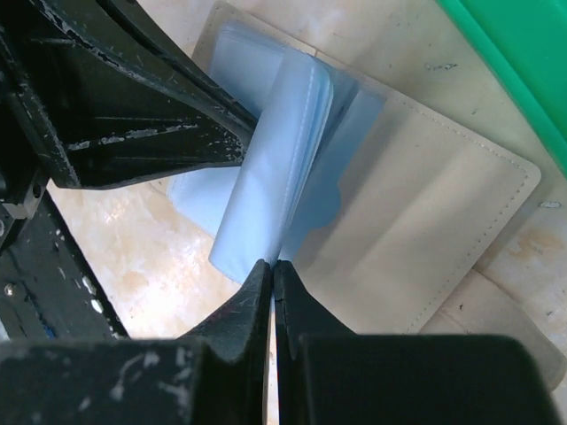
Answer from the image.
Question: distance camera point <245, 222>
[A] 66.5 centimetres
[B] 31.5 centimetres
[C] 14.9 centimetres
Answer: C

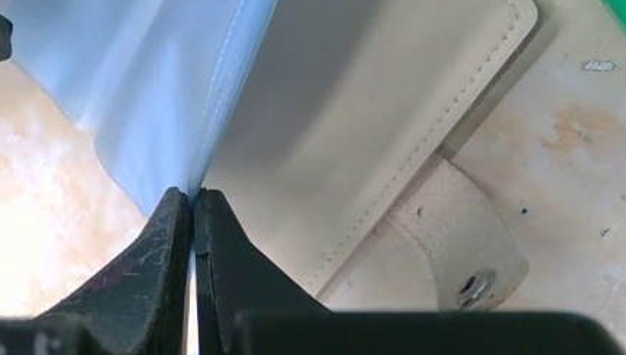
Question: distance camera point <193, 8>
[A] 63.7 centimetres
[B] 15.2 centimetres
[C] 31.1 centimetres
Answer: B

